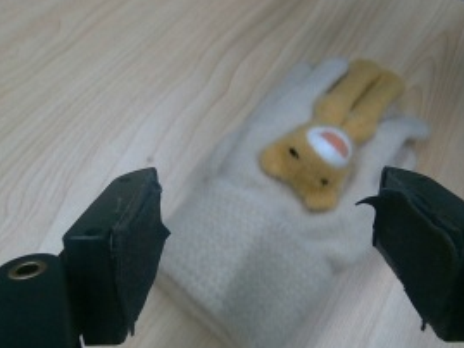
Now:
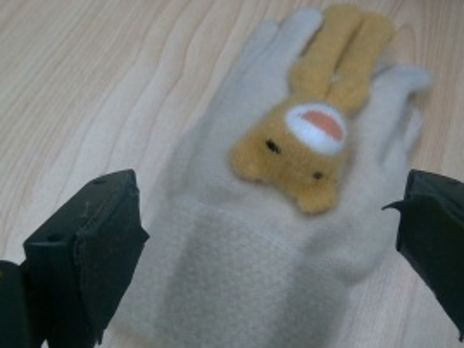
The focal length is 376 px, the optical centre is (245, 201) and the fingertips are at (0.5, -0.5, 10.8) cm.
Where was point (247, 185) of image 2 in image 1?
[269, 179]
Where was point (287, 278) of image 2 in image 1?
[288, 253]
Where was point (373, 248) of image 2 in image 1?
[358, 247]
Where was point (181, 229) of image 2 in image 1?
[214, 202]
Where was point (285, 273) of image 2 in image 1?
[287, 249]
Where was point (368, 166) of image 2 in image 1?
[364, 184]
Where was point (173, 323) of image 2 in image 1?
[198, 267]
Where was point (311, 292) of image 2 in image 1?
[305, 267]
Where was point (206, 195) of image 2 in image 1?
[237, 180]
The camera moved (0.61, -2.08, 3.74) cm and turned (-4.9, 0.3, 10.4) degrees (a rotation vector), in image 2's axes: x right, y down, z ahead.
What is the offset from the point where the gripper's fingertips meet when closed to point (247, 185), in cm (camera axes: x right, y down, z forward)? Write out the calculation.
Same point in image 1: (269, 179)
Lens distortion: small
Without the rotation = (269, 179) rotated by (4.9, -0.3, -10.4) degrees = (260, 143)
Parallax in y = 143 - 185 = -42 px
Pixels from centre = 143 - 201 = -58 px
Depth = (focal length * move down - pixels from centre * move ahead) / parallax = (376 * (-2.08) - (-58) * 3.74) / (-42) = (-782.08 - (-216.92)) / (-42) = -565.16 / (-42) = 13.5 cm
Right of the camera = (x - centre x) * depth / focal length = (247 - 245) * 13.5 / 376 = 0.1 cm
Down from the camera = (y - centre y) * depth / focal length = (185 - 201) * 13.5 / 376 = -0.6 cm
Offset = (right, down, depth) - fingertips = (0.1, -0.6, 13.5) - (0.5, -0.5, 10.8) = (-0.4, -0.1, 2.7) cm
Would closing now pinch that exact spot? no
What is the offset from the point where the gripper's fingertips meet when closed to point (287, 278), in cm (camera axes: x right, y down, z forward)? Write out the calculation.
Same point in image 1: (288, 253)
Lens distortion: small
Without the rotation = (288, 253) rotated by (4.9, -0.3, -10.4) degrees = (291, 212)
Parallax in y = 212 - 278 = -66 px
Pixels from centre = 212 - 201 = 11 px
Depth = (focal length * move down - pixels from centre * move ahead) / parallax = (376 * (-2.08) - 11 * 3.74) / (-66) = (-782.08 - 41.14) / (-66) = -823.22 / (-66) = 12.5 cm
Right of the camera = (x - centre x) * depth / focal length = (287 - 245) * 12.5 / 376 = 1.4 cm
Down from the camera = (y - centre y) * depth / focal length = (278 - 201) * 12.5 / 376 = 2.6 cm
Offset = (right, down, depth) - fingertips = (1.4, 2.6, 12.5) - (0.5, -0.5, 10.8) = (0.9, 3.1, 1.7) cm
Would closing now pinch that exact spot? no
